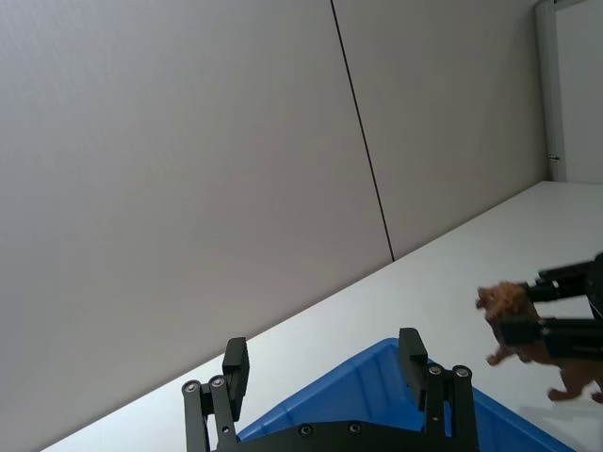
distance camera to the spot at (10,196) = 39.7 cm
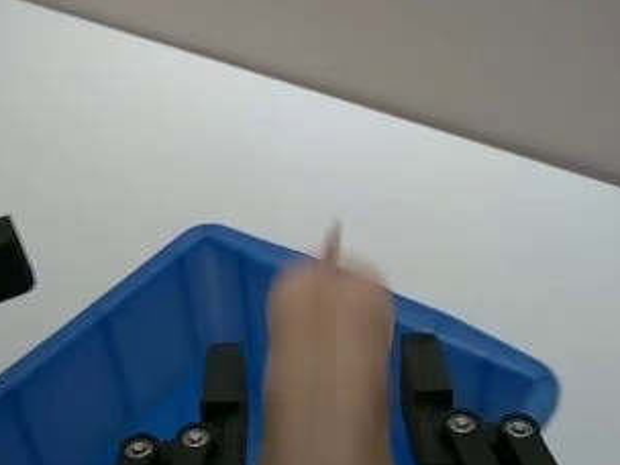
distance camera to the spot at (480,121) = 54.3 cm
